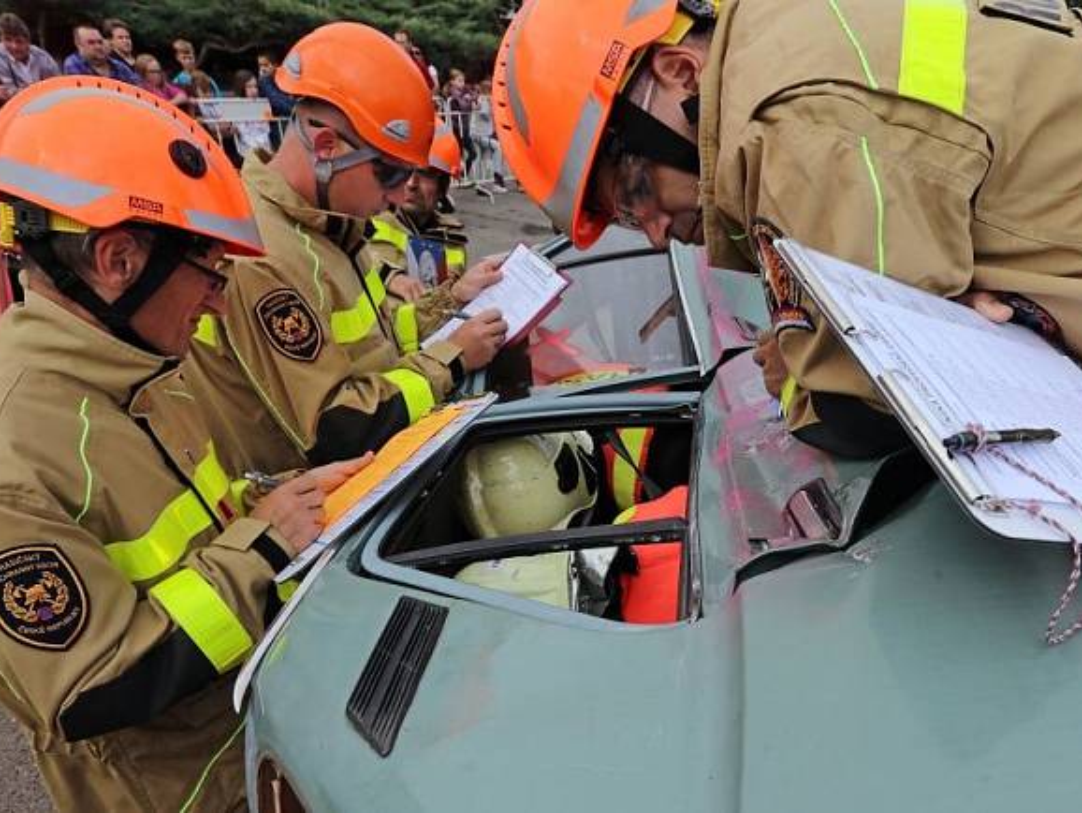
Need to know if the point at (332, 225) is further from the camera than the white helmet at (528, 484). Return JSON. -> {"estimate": true}
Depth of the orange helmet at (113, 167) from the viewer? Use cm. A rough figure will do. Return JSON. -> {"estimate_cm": 113}
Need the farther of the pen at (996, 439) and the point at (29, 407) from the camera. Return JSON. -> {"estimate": "point at (29, 407)"}
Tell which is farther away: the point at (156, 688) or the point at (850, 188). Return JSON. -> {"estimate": "point at (156, 688)"}
